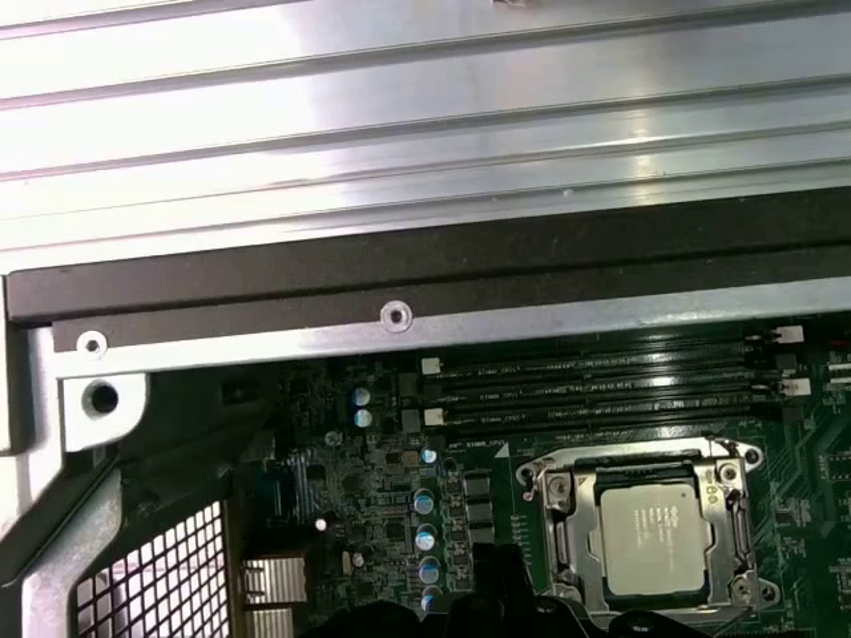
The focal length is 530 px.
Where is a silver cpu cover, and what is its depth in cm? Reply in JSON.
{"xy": [648, 525], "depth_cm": 21.3}
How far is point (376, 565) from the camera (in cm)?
22.6
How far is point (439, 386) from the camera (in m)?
0.21
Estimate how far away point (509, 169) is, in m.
0.26
